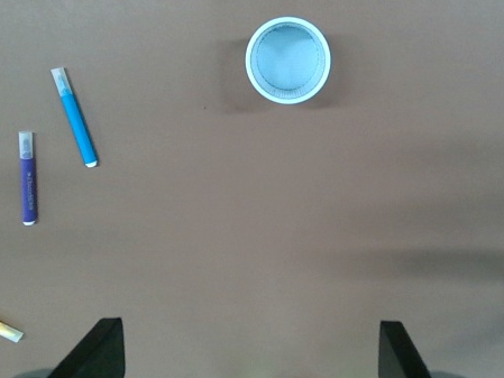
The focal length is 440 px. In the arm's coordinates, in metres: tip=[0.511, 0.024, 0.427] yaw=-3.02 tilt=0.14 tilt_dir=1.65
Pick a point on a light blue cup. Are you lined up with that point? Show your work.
Light blue cup: pixel (289, 51)
Where the gripper would land: (275, 137)
Error right in the picture ≈ 0.020 m
Error up in the picture ≈ 0.110 m
Picture right, in the arm's axes = (cos(yaw), sin(yaw)) = (cos(-3.02), sin(-3.02)) = (-0.993, -0.121)
Picture up, in the arm's axes = (-sin(yaw), cos(yaw)) = (0.121, -0.993)
Move = error right × picture right + error up × picture up = 0.020 × (-0.993, -0.121) + 0.110 × (0.121, -0.993) = (-0.007, -0.112) m
New position = tip + move = (0.511, 0.024) + (-0.007, -0.112) = (0.504, -0.088) m
Distance to move = √((-0.007)² + (-0.112)²) = 0.112 m
Lined up (within 0.02 m)? 0.112 ≥ 0.02, so no
